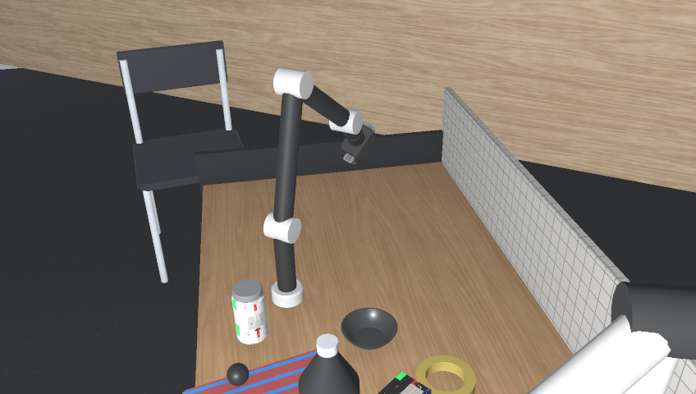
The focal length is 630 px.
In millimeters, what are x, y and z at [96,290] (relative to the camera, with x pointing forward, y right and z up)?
(2544, -1017, -376)

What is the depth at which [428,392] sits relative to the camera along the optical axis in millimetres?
1092

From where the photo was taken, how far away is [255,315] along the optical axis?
126.8 centimetres

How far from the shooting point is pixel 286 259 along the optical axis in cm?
135.6

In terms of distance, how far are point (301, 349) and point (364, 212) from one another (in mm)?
554

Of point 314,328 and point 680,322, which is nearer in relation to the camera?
point 680,322

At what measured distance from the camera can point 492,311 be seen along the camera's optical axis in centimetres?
138.6

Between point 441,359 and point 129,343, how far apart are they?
1442 millimetres

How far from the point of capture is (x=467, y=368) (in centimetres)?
120.7

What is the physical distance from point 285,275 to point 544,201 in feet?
1.891

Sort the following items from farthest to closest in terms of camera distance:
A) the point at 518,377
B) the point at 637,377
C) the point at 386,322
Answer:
the point at 386,322
the point at 518,377
the point at 637,377

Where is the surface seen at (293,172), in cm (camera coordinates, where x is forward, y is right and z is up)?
(128.9, -11.2, 5.0)

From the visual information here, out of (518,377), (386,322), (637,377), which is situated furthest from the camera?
(386,322)

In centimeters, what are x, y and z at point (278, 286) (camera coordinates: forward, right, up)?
(140.4, -15.5, -20.0)

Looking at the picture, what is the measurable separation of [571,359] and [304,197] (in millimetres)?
1296

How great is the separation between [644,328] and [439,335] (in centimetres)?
76.3

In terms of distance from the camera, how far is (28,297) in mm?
2510

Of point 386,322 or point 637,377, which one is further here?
point 386,322

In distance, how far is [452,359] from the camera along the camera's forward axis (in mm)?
1228

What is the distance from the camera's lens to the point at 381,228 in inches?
66.22

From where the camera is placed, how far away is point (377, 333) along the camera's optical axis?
1.325m

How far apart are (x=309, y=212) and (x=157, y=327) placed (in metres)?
0.948
